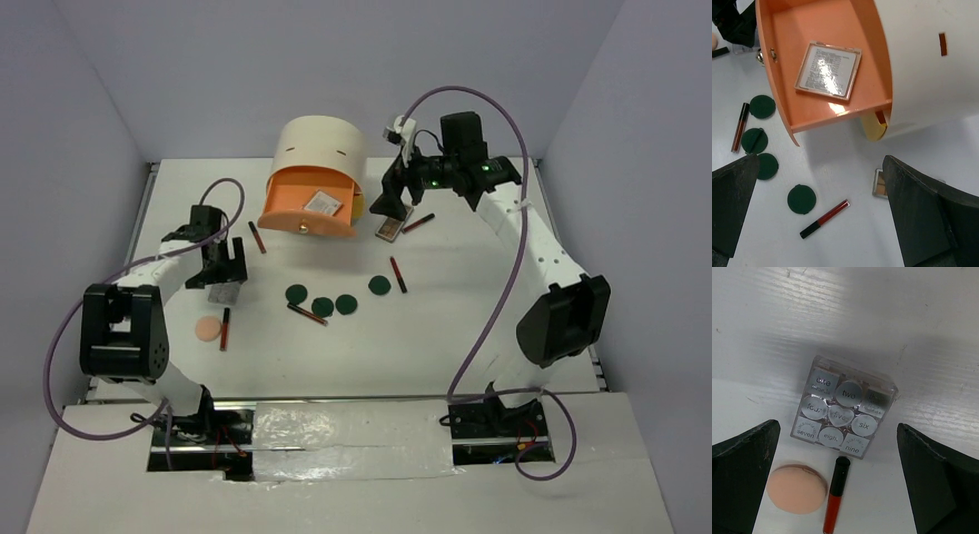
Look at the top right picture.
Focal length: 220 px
**Estimate how much forward motion is left before the fingertips come level with the reflective lid at (828, 70). [centimetres]**
14.9 cm more.

**In the left-right direction, how far is the reflective lid at (828, 70) from the fingers (centimetres)?**
Should be 0.6 cm to the right.

